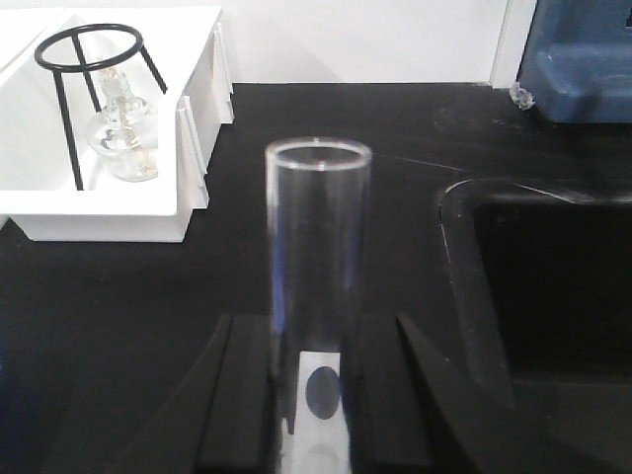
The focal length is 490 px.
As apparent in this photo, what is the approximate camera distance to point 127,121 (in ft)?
1.40

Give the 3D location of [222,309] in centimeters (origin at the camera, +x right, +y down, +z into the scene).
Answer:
(-6.8, 6.3, 35.7)

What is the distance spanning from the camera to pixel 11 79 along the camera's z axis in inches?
15.12

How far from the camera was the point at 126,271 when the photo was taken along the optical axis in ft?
1.26

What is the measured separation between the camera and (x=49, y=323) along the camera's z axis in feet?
1.15

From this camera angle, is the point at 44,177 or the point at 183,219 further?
the point at 44,177

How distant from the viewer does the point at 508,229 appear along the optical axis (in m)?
0.44

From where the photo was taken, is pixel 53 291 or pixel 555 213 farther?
pixel 555 213

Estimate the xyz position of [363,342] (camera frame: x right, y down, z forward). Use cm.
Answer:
(1.0, 2.4, 9.9)

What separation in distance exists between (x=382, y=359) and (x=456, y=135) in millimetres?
442

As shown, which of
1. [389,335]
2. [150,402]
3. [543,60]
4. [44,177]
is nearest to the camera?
[389,335]

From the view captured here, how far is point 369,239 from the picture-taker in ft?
1.32

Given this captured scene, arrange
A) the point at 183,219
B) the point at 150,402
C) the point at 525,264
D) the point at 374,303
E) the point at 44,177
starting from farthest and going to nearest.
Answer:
the point at 525,264
the point at 44,177
the point at 183,219
the point at 374,303
the point at 150,402

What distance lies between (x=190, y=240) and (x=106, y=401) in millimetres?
139

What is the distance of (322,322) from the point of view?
9.7cm

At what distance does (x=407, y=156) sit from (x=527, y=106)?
0.15 meters

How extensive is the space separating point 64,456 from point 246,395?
26.2 centimetres

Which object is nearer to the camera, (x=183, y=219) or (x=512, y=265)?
(x=183, y=219)

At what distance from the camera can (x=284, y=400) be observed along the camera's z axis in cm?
10.1

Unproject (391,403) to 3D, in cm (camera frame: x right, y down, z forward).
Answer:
(1.3, 3.1, 8.5)

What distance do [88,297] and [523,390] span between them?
470 millimetres

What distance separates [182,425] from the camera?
7.6 centimetres

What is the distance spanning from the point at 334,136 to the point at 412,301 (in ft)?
0.71
